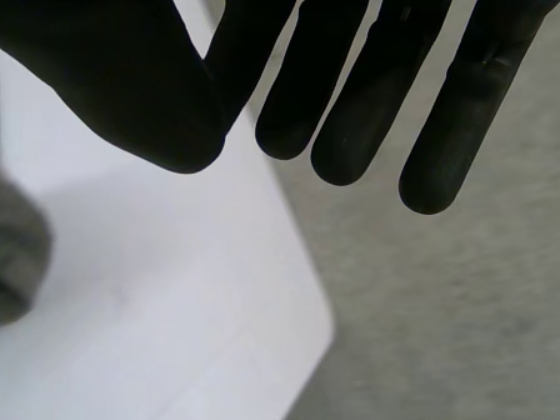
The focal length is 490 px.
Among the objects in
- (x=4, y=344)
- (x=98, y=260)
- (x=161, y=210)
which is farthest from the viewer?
(x=161, y=210)

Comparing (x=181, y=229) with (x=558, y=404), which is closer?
(x=181, y=229)

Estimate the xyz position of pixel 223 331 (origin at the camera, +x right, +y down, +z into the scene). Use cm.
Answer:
(-6.4, 13.6, 55.5)

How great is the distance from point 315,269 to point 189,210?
0.306 metres

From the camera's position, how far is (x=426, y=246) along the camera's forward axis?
2.378 ft

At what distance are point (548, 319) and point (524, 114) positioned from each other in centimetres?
28.6

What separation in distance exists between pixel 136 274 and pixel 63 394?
5.01 inches

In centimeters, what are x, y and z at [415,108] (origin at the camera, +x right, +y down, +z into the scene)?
(18.7, -14.0, 67.5)

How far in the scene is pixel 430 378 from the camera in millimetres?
780

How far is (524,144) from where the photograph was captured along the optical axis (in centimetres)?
63.4

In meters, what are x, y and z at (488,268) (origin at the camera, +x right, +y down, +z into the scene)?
(0.293, 0.082, 0.697)

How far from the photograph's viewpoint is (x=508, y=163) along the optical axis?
25.50 inches

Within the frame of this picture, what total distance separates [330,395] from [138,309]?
51.9cm

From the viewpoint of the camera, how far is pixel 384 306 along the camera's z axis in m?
0.779

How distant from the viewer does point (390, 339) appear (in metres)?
0.789

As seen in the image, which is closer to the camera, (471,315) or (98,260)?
(98,260)

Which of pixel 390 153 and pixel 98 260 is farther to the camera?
pixel 390 153

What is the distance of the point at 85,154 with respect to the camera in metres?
0.459

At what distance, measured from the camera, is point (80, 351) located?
397 millimetres

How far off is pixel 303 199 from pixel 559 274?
1.228ft

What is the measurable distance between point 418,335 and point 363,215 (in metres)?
0.207

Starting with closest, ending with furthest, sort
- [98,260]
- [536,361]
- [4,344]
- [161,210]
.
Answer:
[4,344], [98,260], [161,210], [536,361]

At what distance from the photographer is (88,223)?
0.439 m
